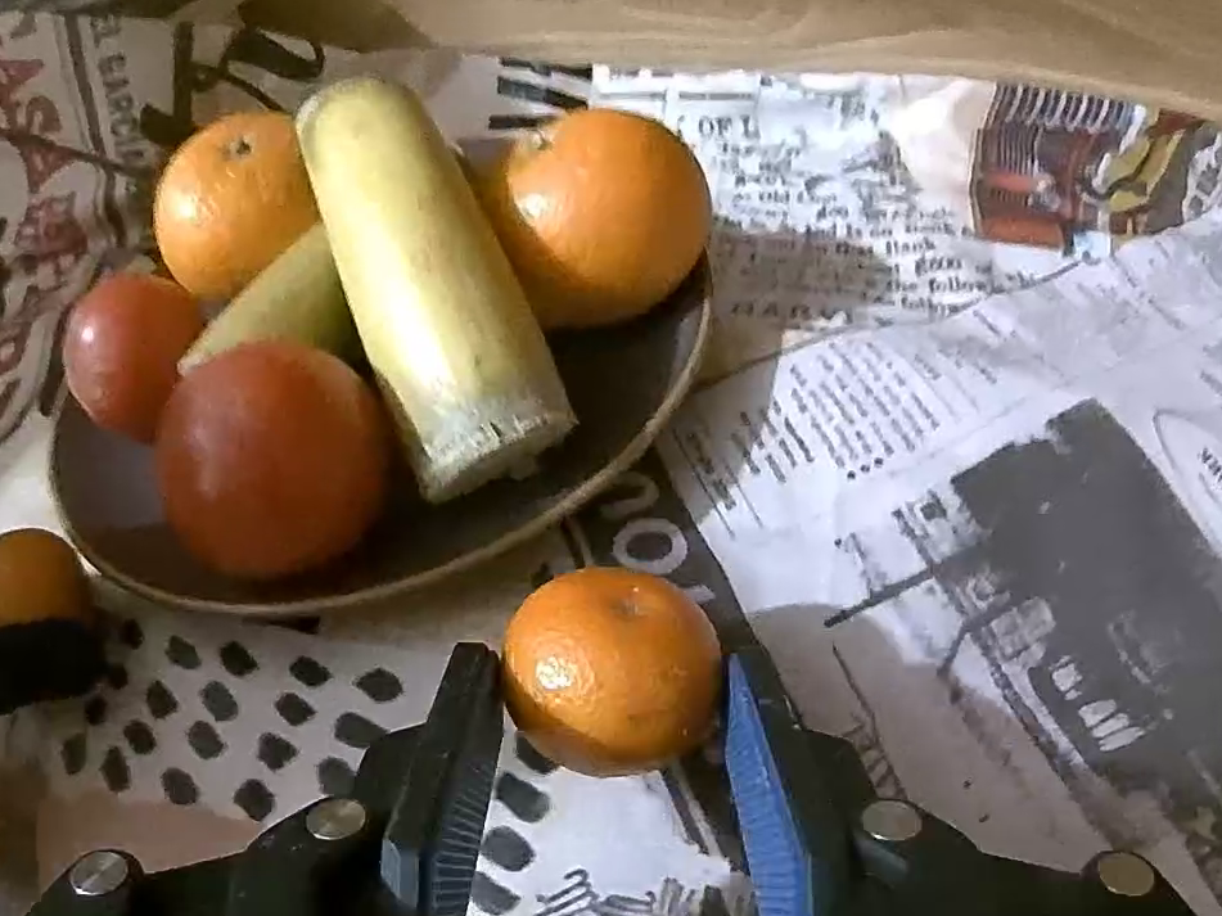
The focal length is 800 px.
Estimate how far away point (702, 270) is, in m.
0.197
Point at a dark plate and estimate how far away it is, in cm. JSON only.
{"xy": [628, 400], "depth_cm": 17.8}
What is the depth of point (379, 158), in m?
0.166
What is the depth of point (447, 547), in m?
0.153
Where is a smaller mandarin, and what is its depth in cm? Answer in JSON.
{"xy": [612, 666], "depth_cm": 10.8}
